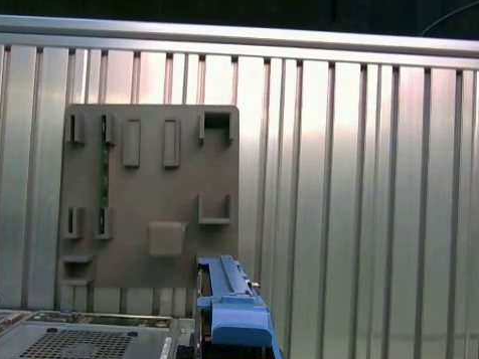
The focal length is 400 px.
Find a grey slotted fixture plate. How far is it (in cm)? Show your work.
Pixel: (150, 201)
Edge pixels: (148, 288), (149, 106)
Size in the image = sqrt((149 - 148)**2 + (288 - 106)**2) = 182 px
True size ~ 21.5 cm
Depth = focal length * true size / size in the image = 400 * 21.5 / 182 = 47.3 cm
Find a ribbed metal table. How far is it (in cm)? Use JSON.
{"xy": [386, 201], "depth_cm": 48.3}
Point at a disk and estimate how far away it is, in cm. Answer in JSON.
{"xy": [235, 336], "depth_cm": 11.5}
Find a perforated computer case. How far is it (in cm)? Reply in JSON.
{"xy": [63, 346], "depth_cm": 35.9}
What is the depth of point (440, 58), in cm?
48.5
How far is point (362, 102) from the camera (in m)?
0.486
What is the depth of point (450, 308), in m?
0.480
